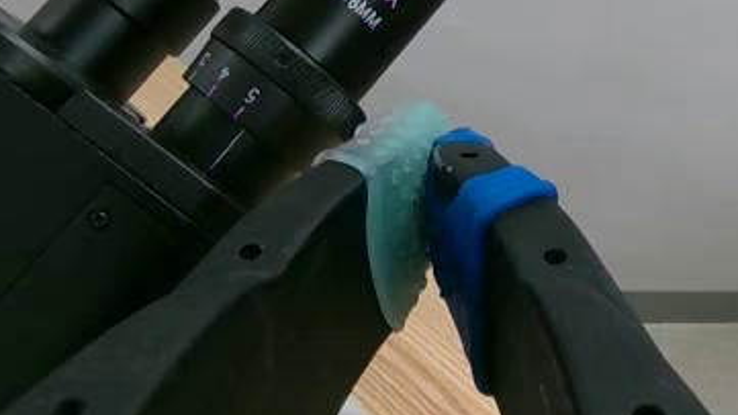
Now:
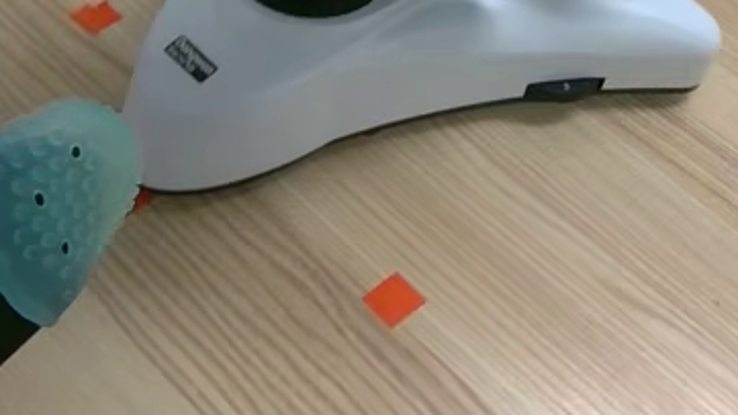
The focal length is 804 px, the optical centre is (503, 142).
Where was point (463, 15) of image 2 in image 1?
out of view
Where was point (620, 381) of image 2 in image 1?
out of view
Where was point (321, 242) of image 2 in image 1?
out of view
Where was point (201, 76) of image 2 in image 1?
out of view
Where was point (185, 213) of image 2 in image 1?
out of view
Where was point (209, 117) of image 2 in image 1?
out of view
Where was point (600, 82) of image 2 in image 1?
out of view
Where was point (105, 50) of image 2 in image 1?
out of view
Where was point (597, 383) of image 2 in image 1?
out of view
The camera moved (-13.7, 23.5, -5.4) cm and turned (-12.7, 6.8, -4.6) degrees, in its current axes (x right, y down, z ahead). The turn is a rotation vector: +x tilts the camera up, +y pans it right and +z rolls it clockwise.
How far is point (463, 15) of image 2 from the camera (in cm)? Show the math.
In image 1: out of view, so can't triangulate
Estimated depth ≈ 35.6 cm
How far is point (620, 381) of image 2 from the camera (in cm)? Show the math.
In image 1: out of view, so can't triangulate
Estimated depth ≈ 33.7 cm
